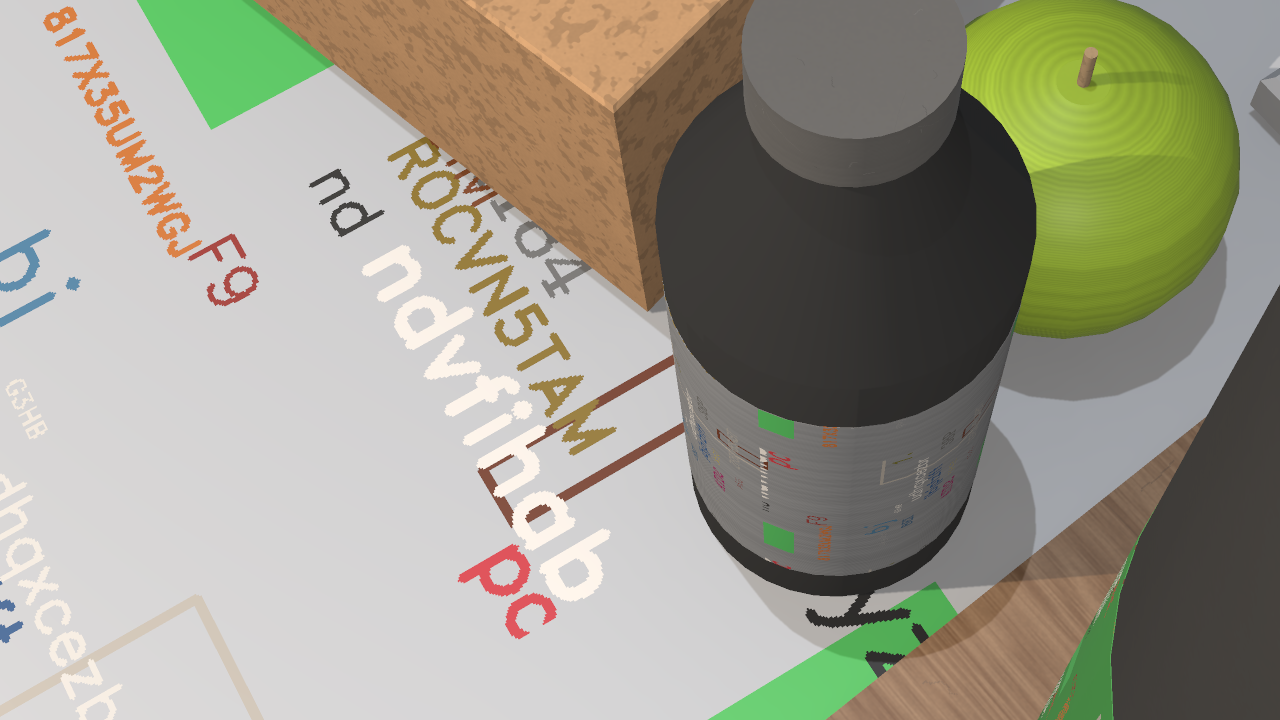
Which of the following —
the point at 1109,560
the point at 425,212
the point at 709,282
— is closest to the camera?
the point at 709,282

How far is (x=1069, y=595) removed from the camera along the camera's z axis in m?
0.37

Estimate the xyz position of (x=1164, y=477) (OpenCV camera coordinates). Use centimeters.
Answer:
(11.0, 2.5, 38.3)

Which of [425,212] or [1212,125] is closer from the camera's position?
[1212,125]

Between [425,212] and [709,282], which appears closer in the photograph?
[709,282]

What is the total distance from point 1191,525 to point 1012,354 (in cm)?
23.0

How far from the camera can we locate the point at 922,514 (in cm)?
34.4

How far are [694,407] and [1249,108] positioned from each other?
6.82 inches

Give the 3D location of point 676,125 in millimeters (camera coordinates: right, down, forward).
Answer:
(7, -46, 356)

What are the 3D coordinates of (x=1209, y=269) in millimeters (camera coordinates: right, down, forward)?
(125, -20, 402)

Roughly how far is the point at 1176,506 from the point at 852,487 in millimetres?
136

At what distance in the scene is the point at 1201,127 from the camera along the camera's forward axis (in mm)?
351

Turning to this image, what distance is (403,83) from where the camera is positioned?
41.1 cm

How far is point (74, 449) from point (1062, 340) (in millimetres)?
219

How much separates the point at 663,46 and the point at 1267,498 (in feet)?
0.69

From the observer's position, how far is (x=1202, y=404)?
15.35 inches

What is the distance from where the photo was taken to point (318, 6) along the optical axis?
41.4 centimetres

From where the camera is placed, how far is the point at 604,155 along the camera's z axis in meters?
0.35

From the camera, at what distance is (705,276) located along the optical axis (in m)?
0.28

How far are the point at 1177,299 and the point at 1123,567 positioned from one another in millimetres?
187

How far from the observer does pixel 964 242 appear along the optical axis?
268 millimetres

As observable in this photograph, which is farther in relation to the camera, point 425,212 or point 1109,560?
point 425,212

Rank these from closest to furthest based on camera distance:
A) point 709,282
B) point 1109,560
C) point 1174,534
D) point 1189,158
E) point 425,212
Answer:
1. point 1174,534
2. point 709,282
3. point 1189,158
4. point 1109,560
5. point 425,212
